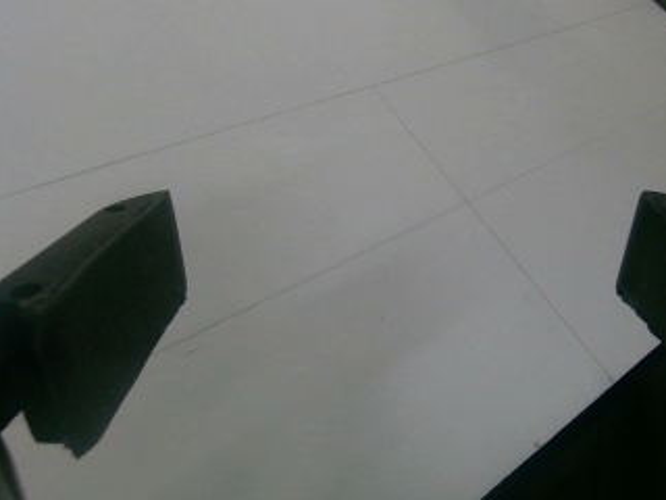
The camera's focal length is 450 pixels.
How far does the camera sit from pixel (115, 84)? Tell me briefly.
Pixel (115, 84) is at a depth of 239 millimeters.

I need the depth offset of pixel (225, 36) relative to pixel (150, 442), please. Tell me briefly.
The additional distance from the camera to pixel (225, 36), beyond pixel (150, 442), is 111 millimeters.

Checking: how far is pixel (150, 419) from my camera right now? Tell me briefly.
The distance between the lens and pixel (150, 419) is 162 millimeters.

